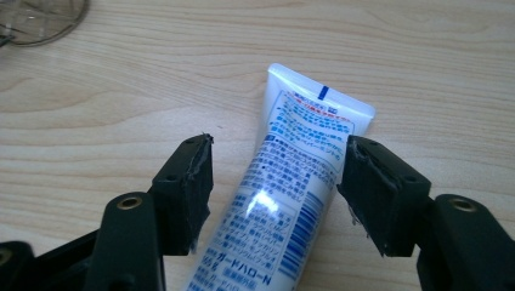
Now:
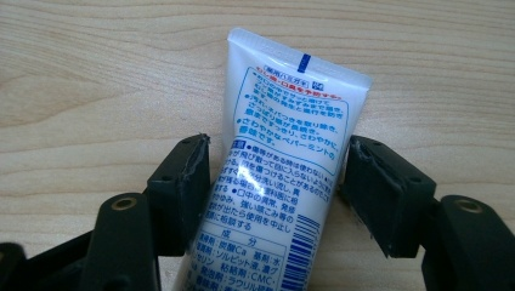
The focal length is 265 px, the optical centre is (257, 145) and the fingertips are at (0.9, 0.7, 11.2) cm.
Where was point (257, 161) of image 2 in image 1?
[282, 150]
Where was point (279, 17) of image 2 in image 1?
[297, 58]
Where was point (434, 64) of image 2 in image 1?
[417, 96]
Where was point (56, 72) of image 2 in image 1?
[129, 90]
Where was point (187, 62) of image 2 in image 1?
[227, 87]
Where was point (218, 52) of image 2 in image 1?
[250, 81]
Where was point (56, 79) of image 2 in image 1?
[129, 95]
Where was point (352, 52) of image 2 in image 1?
[353, 85]
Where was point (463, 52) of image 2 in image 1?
[441, 88]
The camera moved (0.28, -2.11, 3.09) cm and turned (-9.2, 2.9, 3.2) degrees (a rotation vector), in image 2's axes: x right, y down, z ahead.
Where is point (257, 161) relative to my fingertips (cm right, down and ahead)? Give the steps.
Match in image 1: (282, 150)
Lens distortion: small
Without the rotation = (282, 150) rotated by (9.2, -2.9, -3.2) degrees = (268, 106)
Shift in y = 106 - 161 = -55 px
Pixels from centre = 106 - 145 = -39 px
Depth = (focal length * move down - pixels from centre * move ahead) / shift = (265 * (-2.11) - (-39) * 3.09) / (-55) = (-559.15 - (-120.51)) / (-55) = -438.64 / (-55) = 8.0 cm
Right of the camera = (x - centre x) * depth / focal length = (257 - 257) * 8.0 / 265 = 0.0 cm
Down from the camera = (y - centre y) * depth / focal length = (161 - 145) * 8.0 / 265 = 0.5 cm
From the fingertips = (right, down, depth) - fingertips = (0.0, 0.5, 8.0) - (0.9, 0.7, 11.2) = (-0.9, -0.2, -3.2) cm
Between the fingers? maybe
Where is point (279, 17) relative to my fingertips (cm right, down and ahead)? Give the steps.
Match in image 1: (297, 58)
Lens distortion: small
Without the rotation = (297, 58) rotated by (9.2, -2.9, -3.2) degrees = (279, 7)
Shift in y = 7 - 17 = -10 px
Pixels from centre = 7 - 145 = -138 px
Depth = (focal length * move down - pixels from centre * move ahead) / shift = (265 * (-2.11) - (-138) * 3.09) / (-10) = (-559.15 - (-426.42)) / (-10) = -132.73 / (-10) = 13.3 cm
Right of the camera = (x - centre x) * depth / focal length = (279 - 257) * 13.3 / 265 = 1.1 cm
Down from the camera = (y - centre y) * depth / focal length = (17 - 145) * 13.3 / 265 = -6.4 cm
From the fingertips = (right, down, depth) - fingertips = (1.1, -6.4, 13.3) - (0.9, 0.7, 11.2) = (0.2, -7.1, 2.1) cm
Between the fingers? no
